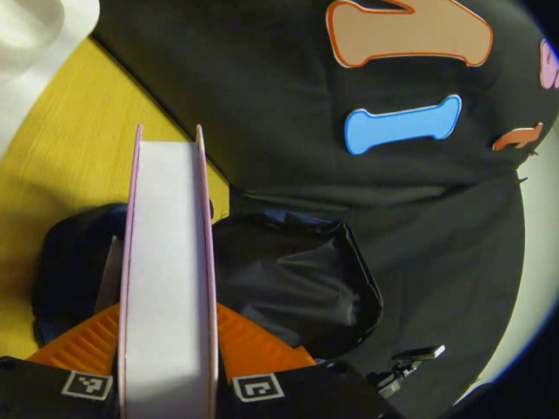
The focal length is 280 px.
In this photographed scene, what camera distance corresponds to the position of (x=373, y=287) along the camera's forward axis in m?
0.26

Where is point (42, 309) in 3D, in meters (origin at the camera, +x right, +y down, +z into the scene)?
(-0.196, 0.112, 0.165)

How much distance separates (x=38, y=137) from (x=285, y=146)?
0.45m

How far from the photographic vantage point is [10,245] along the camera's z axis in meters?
0.15

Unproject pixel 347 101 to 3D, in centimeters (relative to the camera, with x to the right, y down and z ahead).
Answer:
(12.8, -19.6, 43.3)

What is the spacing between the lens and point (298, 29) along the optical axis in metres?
0.28

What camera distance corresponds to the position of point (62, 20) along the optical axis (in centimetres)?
6.0

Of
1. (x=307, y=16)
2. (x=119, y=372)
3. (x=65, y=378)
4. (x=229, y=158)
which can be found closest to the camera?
(x=65, y=378)

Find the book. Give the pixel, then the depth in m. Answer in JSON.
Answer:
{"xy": [167, 287], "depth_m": 0.101}

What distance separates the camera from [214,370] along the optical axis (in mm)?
86

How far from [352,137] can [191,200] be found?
19.34 inches

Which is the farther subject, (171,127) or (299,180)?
(299,180)

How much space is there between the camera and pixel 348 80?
15.04 inches

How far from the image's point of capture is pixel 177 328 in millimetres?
94

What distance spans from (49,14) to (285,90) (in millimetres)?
379

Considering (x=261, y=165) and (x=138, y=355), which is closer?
(x=138, y=355)

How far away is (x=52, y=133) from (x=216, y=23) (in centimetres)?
24.5

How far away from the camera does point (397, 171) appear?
2.365ft
